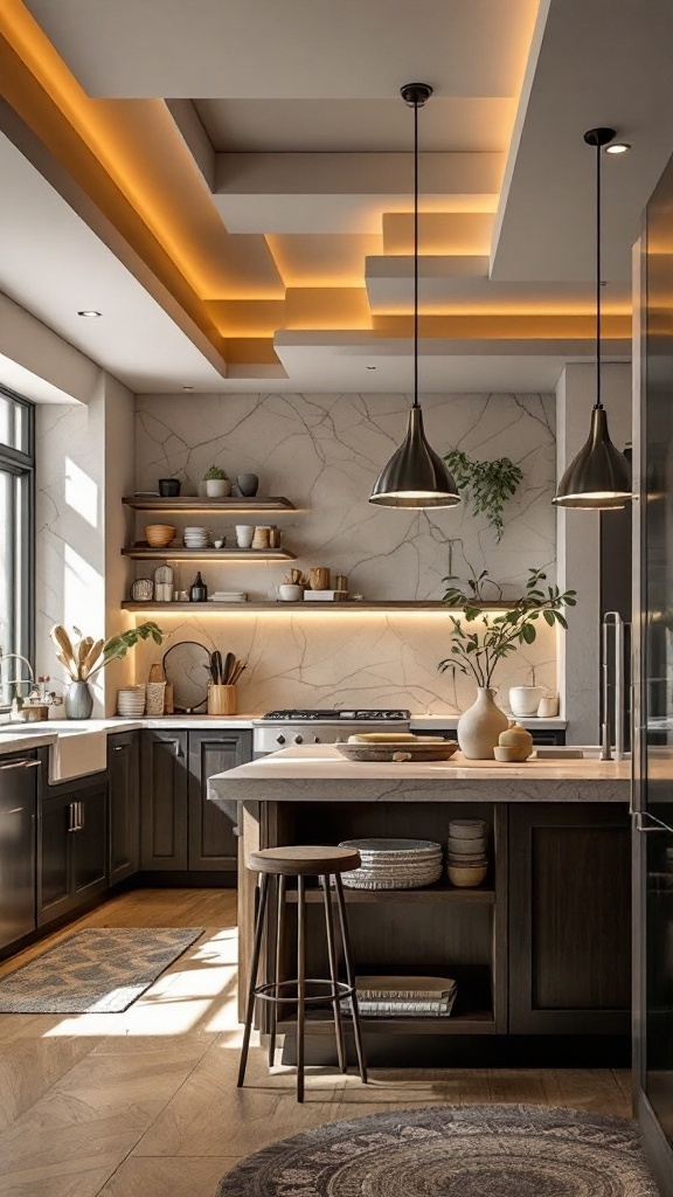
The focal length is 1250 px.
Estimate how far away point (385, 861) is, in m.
3.82
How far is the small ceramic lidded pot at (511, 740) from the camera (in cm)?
433.6
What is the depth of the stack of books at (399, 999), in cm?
378.3
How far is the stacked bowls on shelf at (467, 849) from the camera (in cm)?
385.4
